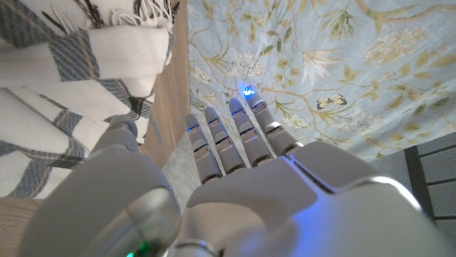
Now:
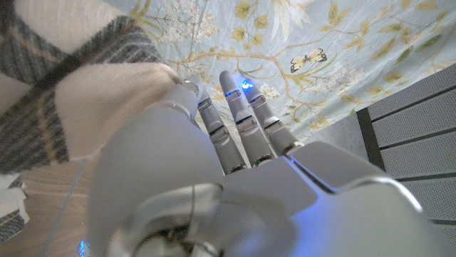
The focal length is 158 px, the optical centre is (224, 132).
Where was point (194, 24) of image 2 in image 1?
[250, 68]
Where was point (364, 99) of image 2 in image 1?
[388, 144]
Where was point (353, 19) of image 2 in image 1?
[364, 78]
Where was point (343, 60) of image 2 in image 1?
[361, 106]
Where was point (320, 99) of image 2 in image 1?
[345, 137]
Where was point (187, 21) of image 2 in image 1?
[245, 65]
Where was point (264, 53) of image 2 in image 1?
[296, 92]
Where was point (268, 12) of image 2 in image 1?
[299, 66]
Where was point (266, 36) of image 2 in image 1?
[297, 81]
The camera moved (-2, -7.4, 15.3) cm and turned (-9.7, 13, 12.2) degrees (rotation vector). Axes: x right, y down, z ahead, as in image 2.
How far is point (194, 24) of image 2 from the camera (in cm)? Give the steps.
In image 1: (250, 68)
Lens distortion: small, but non-square pixels can throw off triangulation
Depth ≈ 35.3 cm
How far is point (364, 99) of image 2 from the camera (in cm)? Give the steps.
In image 1: (388, 144)
Lens distortion: small
Corrected for the turn = (388, 144) rotated by (9.7, -13, -12.2) degrees = (326, 91)
Parallax in x = 326 − 364 = -38 px
Pixels from centre = 326 − 224 = 102 px
Depth = (focal length × move right − pixels from centre × move ahead) / parallax = (158 × (-2) − 102 × 15.3) / (-38) = (-316 − 1560.6) / (-38) = -1876.6 / (-38) = 49.4 cm
